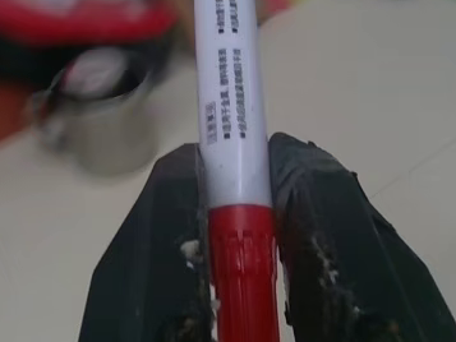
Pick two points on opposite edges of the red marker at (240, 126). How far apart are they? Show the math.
Actual size ≈ 1.3 cm
Edge pixels: (199, 130), (264, 125)
Size in the image = √((264 - 199)² + (130 - 125)²) = 65 px
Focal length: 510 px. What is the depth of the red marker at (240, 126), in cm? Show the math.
Depth = focal length · actual size / size in the image = 510 · 1.3 / 65 = 10.2 cm
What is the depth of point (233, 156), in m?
0.09
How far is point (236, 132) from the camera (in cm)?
9.6
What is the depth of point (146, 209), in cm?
7.5
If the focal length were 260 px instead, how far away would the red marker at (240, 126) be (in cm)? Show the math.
Depth = focal length · actual size / size in the image = 260 · 1.3 / 65 = 5.2 cm
